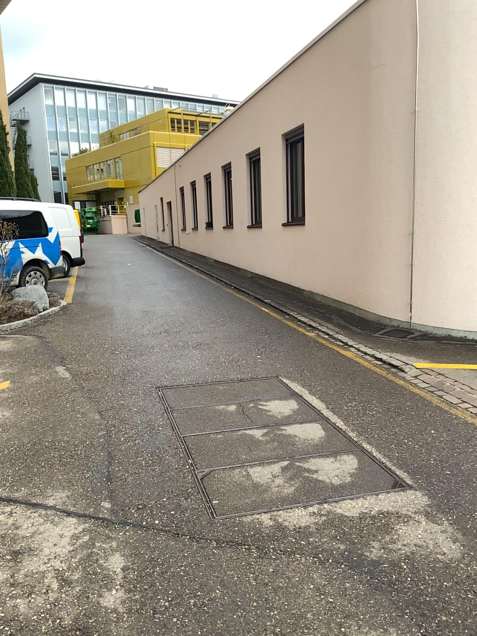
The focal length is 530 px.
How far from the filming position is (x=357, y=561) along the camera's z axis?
2410mm

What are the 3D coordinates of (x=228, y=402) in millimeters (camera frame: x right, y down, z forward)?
(-75, 770, 4457)

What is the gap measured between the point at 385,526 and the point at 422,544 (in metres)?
0.20

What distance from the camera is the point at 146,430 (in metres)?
3.93

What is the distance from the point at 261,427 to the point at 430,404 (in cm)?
153

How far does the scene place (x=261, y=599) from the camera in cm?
218

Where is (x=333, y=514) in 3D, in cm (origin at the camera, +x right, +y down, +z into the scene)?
(50, 107, 279)

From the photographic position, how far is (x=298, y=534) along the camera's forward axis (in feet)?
8.57

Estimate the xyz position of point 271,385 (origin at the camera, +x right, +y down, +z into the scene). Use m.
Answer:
(0.31, 0.69, 4.89)

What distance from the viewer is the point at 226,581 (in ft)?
7.45

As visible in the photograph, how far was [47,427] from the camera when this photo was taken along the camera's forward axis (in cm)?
392

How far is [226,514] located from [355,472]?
0.92m

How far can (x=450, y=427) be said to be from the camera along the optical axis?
4.00 meters

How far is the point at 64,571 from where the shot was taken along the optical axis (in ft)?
7.67

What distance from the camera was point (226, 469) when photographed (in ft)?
10.8

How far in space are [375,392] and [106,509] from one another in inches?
107

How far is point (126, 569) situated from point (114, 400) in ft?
7.45
